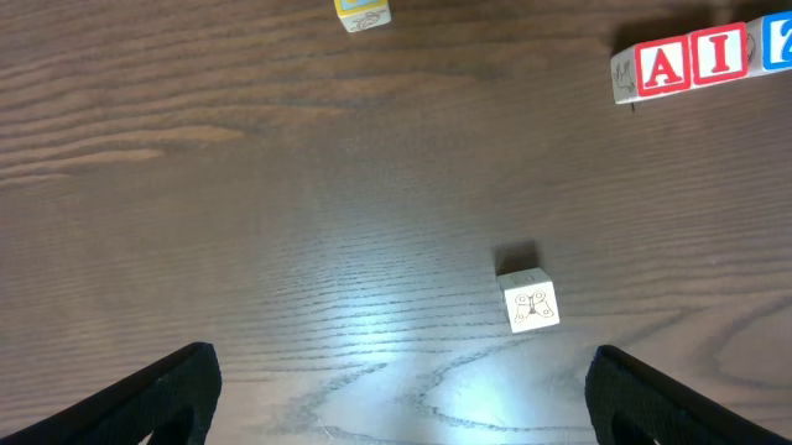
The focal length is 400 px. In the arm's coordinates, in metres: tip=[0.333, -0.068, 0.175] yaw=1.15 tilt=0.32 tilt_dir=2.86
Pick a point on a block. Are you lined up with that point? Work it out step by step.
Block: at (526, 284)
Spot straight below the gripper: (410, 235)
Error right in the picture ≈ 0.073 m
Error up in the picture ≈ -0.024 m
Picture right, in the arm's axes = (cos(yaw), sin(yaw)) = (cos(1.15), sin(1.15)) = (0.408, 0.913)
Picture up, in the arm's axes = (-sin(yaw), cos(yaw)) = (-0.913, 0.408)
Move = error right × picture right + error up × picture up = 0.073 × (0.408, 0.913) + (-0.024) × (-0.913, 0.408) = (0.052, 0.057) m
Target = tip + move = (0.333, -0.068) + (0.052, 0.057) = (0.385, -0.011) m
Distance to move = √(0.052² + 0.057²) = 0.077 m
Lined up (within 0.02 m)? 0.077 ≥ 0.02, so no
